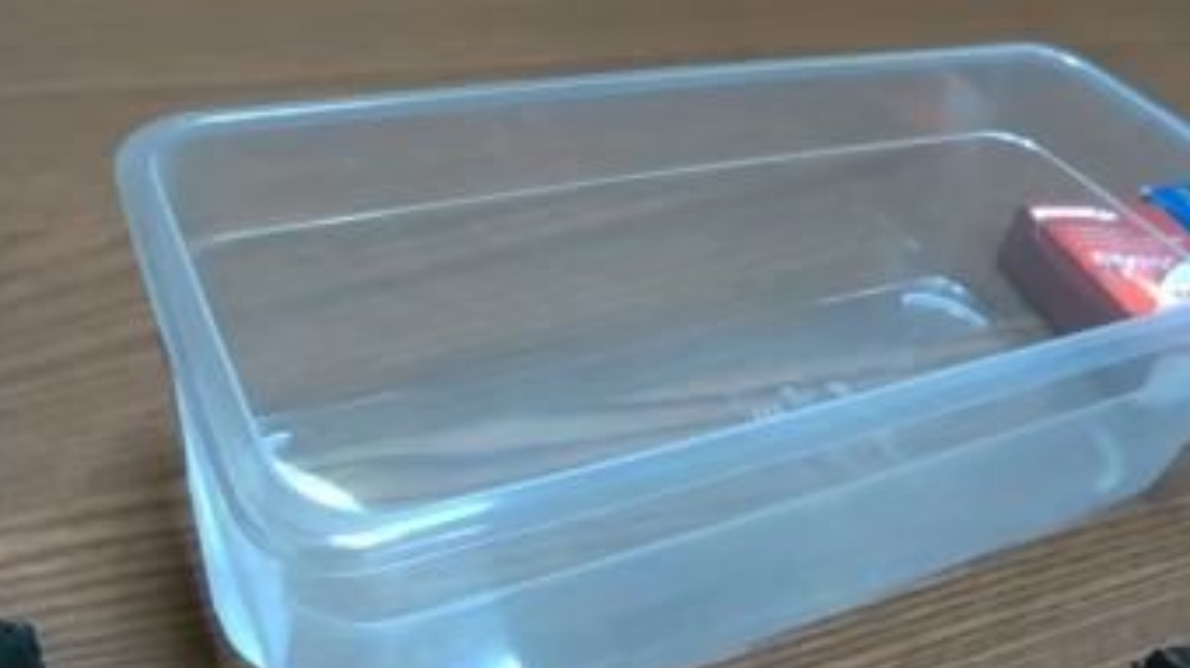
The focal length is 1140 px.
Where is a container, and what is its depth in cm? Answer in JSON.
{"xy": [628, 386], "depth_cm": 36.5}
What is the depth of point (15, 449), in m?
0.301
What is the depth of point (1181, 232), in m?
0.355
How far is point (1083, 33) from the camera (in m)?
0.696
